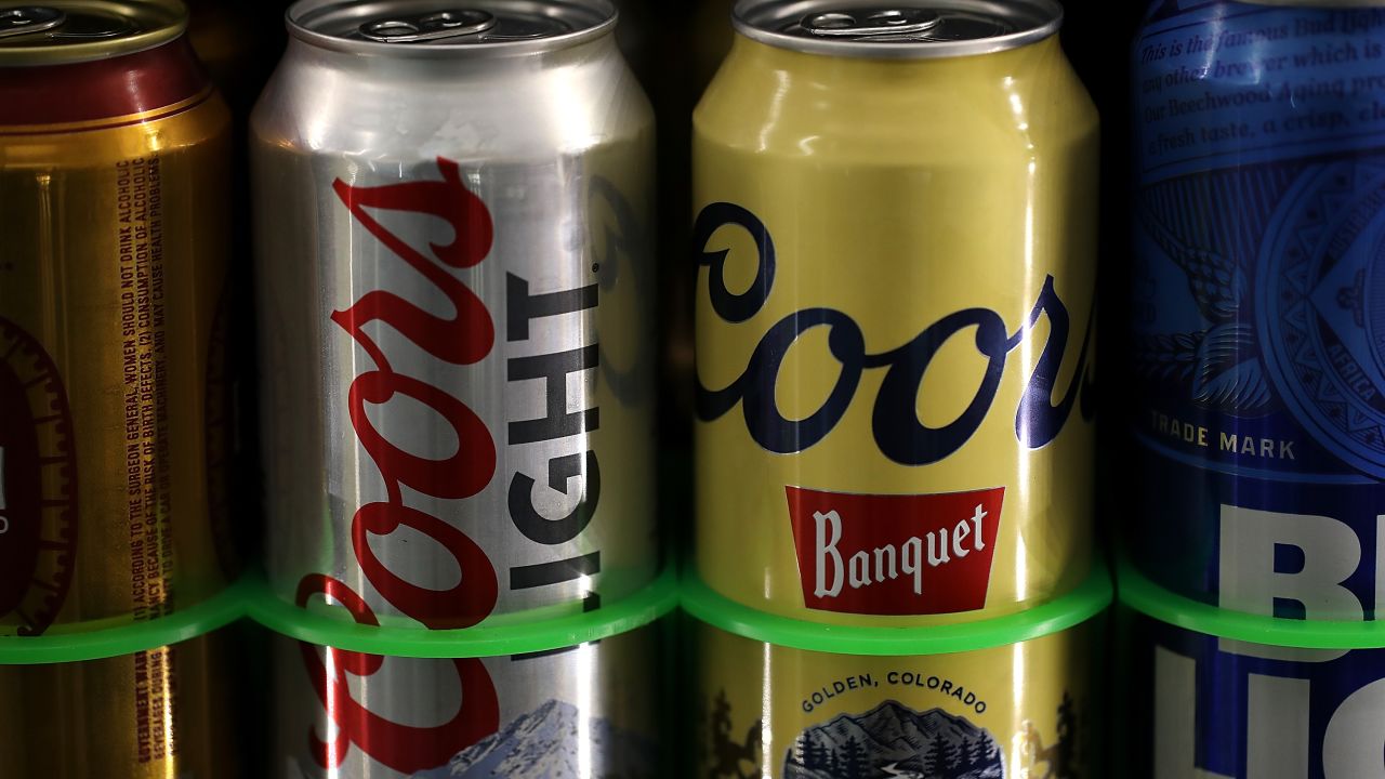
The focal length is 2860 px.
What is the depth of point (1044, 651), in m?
0.476
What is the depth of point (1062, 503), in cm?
47.3
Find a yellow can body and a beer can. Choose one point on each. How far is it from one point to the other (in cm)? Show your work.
Yellow can body: pixel (896, 334), depth ≈ 45.1 cm
Beer can: pixel (900, 694), depth ≈ 46.9 cm
Offset across the image ≈ 5.8 cm
Depth offset = 46.9 - 45.1 = 1.8 cm
Straight-line distance = √(offset across the image² + depth offset²) = √(5.8² + 1.8²) = 6.1 cm
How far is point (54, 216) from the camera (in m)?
0.451
